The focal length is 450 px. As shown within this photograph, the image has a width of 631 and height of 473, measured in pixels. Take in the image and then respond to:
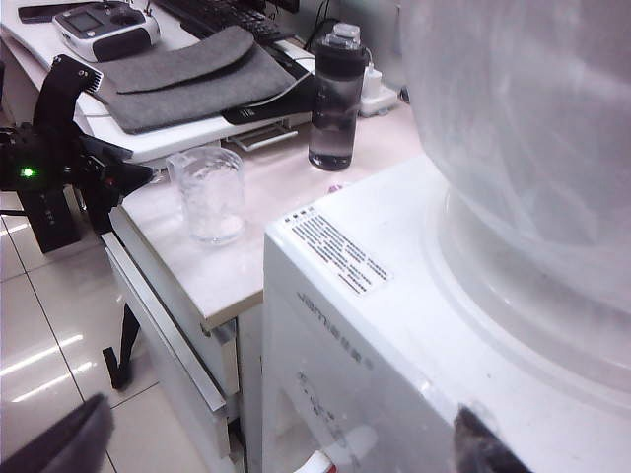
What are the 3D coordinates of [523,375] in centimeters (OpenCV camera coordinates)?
(9.9, 6.9, 22.2)

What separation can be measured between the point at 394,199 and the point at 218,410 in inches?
17.94

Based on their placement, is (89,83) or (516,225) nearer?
(516,225)

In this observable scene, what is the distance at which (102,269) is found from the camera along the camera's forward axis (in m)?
1.514

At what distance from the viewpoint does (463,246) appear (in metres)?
0.262

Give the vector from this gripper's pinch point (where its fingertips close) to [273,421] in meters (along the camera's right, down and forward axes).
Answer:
(-0.036, 0.138, 0.326)

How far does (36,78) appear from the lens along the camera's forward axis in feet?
2.786

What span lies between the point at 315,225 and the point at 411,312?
85mm

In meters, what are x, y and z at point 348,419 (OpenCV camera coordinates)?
(0.017, 0.117, 0.285)

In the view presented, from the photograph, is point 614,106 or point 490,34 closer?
point 614,106

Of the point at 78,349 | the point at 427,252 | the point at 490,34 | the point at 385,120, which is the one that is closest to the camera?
the point at 490,34

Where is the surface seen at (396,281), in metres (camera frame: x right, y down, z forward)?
(0.044, 0.027, 0.261)

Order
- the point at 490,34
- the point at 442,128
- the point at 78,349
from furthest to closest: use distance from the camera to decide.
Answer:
the point at 78,349 > the point at 442,128 > the point at 490,34

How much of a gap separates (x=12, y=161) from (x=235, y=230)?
0.244 m

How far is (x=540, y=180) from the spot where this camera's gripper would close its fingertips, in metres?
0.117

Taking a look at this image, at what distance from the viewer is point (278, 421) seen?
41.4 centimetres

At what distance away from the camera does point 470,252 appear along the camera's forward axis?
10.13 inches

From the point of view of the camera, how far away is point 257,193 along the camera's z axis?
2.124 ft

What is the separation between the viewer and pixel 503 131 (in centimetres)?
15.9

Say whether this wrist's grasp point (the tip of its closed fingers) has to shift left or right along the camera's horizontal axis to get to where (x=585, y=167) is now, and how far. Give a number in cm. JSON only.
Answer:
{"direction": "right", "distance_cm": 8.9}

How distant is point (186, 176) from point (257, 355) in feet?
0.783

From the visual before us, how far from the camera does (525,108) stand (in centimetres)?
14.5

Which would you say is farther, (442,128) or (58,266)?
(58,266)

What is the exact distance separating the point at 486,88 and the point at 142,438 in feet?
3.972

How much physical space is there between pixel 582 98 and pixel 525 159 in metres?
0.030

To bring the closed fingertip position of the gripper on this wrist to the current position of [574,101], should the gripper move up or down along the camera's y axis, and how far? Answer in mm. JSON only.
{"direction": "up", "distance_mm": 76}

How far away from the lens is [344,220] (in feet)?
0.968
